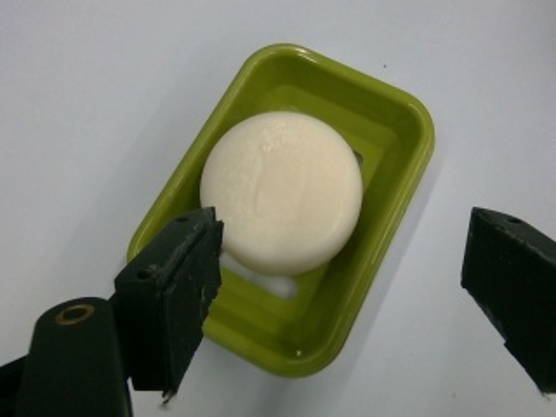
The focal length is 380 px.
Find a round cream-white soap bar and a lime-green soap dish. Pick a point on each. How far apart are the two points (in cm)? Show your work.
Round cream-white soap bar: at (282, 188), depth ~ 14.2 cm
Lime-green soap dish: at (393, 122), depth ~ 17.9 cm
Offset across the image ~ 6.0 cm
Depth offset = 17.9 - 14.2 = 3.7 cm
Straight-line distance = sqrt(offset across the image**2 + depth offset**2) = sqrt(6.0**2 + 3.7**2) = 7.0 cm
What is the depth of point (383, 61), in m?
0.22
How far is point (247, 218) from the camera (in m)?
0.14
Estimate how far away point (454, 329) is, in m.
0.18
